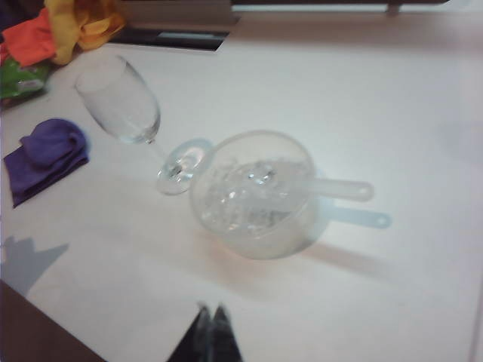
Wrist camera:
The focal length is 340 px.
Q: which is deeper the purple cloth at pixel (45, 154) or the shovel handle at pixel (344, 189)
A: The purple cloth is deeper.
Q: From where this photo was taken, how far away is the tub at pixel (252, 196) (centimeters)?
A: About 40.7 centimeters.
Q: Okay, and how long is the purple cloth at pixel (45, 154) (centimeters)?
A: I make the purple cloth at pixel (45, 154) about 16.1 centimeters.
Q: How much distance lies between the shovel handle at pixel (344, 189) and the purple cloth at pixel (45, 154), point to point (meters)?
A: Best guess: 0.532 meters.
